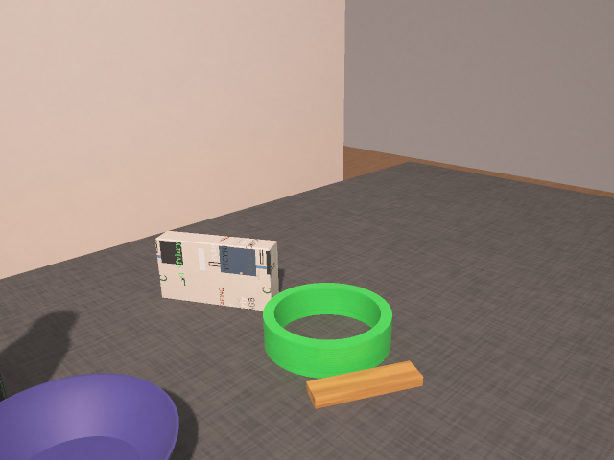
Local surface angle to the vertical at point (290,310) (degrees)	0
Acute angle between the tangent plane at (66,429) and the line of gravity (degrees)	41
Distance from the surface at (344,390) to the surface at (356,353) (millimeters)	28
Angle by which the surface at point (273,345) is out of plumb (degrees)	0
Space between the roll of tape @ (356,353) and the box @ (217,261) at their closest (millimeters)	14
